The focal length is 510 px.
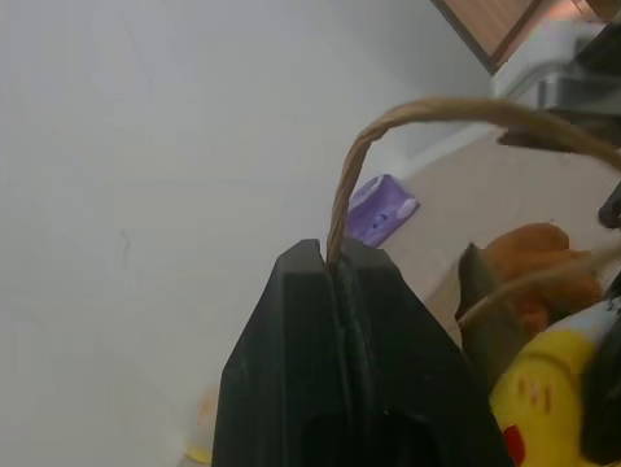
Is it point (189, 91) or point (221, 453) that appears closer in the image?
point (221, 453)

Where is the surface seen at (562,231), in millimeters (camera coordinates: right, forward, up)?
(185, 385, 2)

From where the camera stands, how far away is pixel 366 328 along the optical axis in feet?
0.219

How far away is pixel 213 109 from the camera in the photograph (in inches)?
32.05

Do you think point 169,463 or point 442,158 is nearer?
point 169,463

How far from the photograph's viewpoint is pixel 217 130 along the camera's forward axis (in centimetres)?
80.9

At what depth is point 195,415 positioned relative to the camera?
670 mm

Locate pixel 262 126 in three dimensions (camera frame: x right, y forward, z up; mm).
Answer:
(-79, 848, 180)

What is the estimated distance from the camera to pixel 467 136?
862 millimetres

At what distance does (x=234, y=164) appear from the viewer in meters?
0.810

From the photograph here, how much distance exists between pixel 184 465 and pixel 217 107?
52.8 centimetres

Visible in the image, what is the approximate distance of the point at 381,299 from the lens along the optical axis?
0.072 m

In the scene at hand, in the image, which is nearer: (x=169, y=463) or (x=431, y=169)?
(x=169, y=463)

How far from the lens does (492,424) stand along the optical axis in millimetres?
62

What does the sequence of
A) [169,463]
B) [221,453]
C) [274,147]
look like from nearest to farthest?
1. [221,453]
2. [169,463]
3. [274,147]

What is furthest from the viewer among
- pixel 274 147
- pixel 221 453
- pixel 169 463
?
pixel 274 147

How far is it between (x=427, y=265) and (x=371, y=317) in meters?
0.507

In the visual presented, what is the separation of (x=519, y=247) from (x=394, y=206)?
1.208 ft

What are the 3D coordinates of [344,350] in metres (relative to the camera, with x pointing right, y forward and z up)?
(0.004, 0.067, -0.015)

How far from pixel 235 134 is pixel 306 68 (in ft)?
0.686

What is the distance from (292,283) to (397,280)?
1.6 cm

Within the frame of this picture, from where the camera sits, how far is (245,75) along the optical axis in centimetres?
85.4
